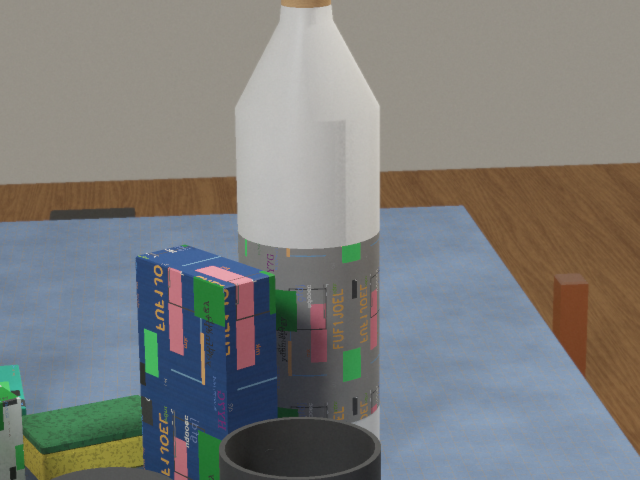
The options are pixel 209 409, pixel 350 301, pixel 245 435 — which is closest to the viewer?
pixel 245 435

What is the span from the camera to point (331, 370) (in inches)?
43.12

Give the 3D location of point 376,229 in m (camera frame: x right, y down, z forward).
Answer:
(0.035, -0.006, 1.100)

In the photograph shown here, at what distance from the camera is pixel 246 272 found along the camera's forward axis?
3.313 ft

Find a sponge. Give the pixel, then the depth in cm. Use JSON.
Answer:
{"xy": [84, 437], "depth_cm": 112.5}

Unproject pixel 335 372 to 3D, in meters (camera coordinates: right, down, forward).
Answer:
(0.009, 0.081, 1.096)

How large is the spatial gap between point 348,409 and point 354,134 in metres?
0.173

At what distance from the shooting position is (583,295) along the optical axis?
3.529 meters

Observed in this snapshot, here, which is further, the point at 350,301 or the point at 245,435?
the point at 350,301

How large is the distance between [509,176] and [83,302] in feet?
13.795

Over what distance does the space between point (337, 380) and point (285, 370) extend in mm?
33

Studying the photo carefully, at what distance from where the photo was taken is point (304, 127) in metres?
1.051

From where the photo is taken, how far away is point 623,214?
5156 mm

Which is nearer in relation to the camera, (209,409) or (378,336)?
(209,409)

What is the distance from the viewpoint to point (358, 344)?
3.612ft

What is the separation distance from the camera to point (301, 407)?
1100 mm

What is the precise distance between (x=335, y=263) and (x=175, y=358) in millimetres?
116

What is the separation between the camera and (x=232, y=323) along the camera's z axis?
993 mm
